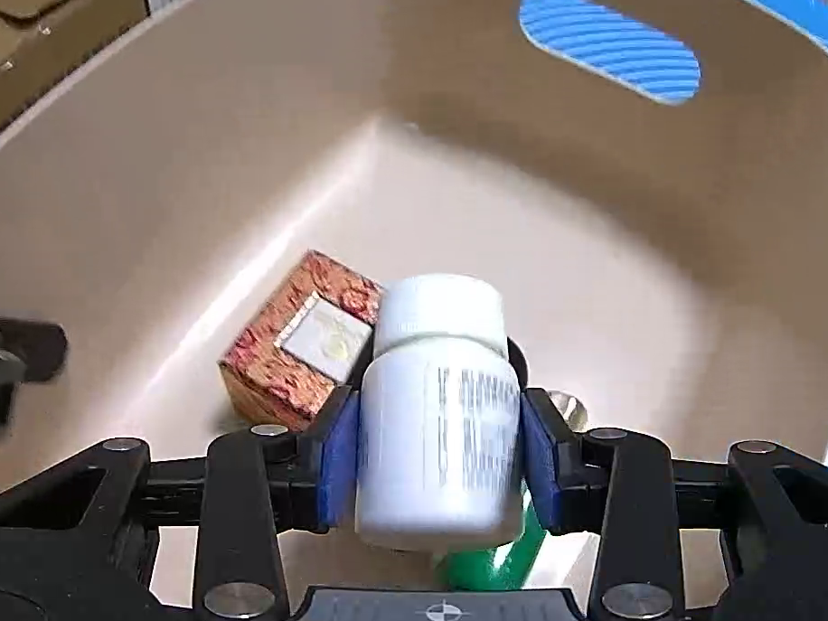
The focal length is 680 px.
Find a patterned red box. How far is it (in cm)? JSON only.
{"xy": [290, 348], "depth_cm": 21.0}
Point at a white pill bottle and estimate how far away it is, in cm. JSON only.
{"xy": [438, 429], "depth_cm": 11.9}
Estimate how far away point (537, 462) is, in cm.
10.9
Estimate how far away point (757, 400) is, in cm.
17.7
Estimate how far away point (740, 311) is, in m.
0.248
